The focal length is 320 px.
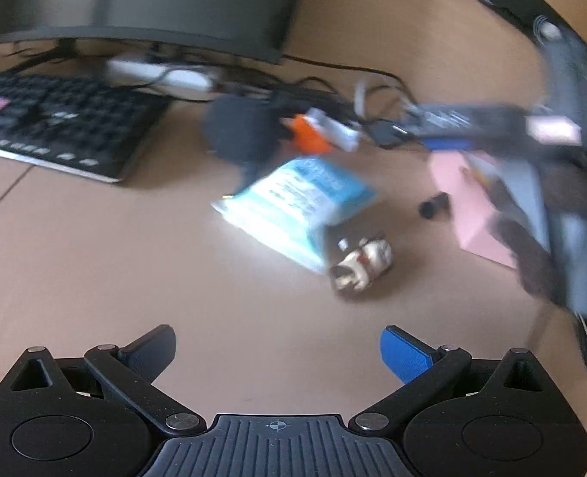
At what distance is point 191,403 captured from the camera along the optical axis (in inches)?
6.37

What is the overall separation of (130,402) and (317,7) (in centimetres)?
52.3

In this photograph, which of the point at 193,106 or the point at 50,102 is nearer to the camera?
the point at 50,102

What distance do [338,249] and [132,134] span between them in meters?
0.215

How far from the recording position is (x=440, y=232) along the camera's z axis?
0.366 meters

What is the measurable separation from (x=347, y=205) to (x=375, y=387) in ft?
0.477

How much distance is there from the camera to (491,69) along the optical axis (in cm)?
42.6

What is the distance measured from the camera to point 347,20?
41.0 centimetres

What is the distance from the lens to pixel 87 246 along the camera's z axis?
0.207m

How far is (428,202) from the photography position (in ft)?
1.198

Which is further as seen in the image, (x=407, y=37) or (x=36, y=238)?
(x=407, y=37)

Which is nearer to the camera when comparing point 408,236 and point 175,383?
point 175,383

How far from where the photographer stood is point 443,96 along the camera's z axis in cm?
48.0

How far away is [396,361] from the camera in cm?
11.7

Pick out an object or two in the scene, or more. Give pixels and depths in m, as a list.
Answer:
- small figurine [362, 263]: 0.250 m
- pink box [474, 211]: 0.350 m
- blue packet [297, 207]: 0.250 m

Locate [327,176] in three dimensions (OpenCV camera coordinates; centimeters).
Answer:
(3.0, -5.3, 27.5)

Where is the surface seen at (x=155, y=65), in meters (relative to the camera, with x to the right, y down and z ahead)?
(-0.203, -0.262, 0.401)

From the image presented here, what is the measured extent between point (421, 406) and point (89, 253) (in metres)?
0.231
